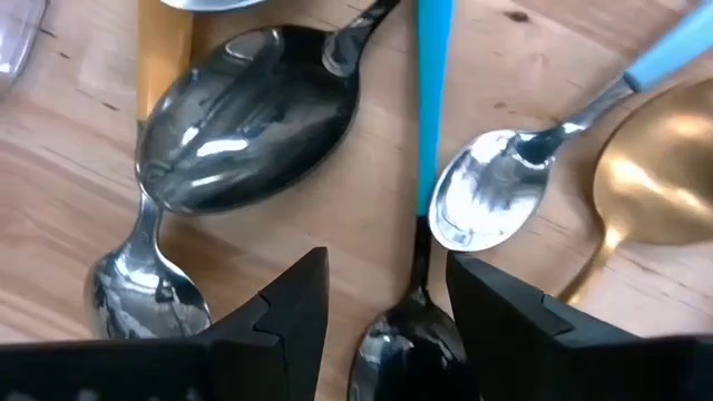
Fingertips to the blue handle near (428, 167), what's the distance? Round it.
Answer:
3 centimetres.
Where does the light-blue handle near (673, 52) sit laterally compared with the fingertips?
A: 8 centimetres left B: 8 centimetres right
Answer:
B: 8 centimetres right
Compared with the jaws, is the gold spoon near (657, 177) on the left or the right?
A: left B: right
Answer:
B: right
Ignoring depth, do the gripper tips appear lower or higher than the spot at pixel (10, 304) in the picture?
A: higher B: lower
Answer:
A: higher
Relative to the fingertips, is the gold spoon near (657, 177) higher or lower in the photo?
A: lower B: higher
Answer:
B: higher
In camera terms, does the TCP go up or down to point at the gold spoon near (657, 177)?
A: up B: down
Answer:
A: up
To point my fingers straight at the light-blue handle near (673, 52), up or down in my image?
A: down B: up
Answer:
B: up
